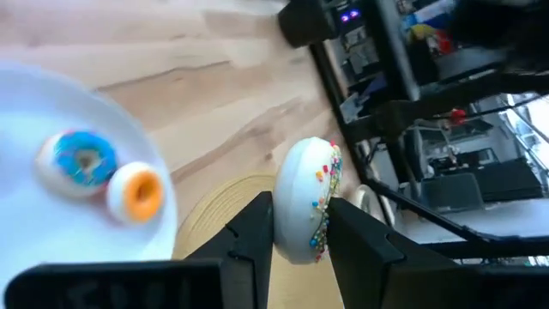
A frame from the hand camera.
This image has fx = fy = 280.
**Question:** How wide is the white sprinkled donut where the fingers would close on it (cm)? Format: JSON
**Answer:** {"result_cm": 1.9}

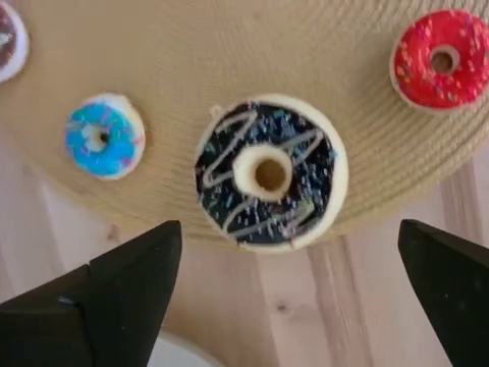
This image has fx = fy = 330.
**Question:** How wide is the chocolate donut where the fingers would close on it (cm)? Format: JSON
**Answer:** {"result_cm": 7.7}

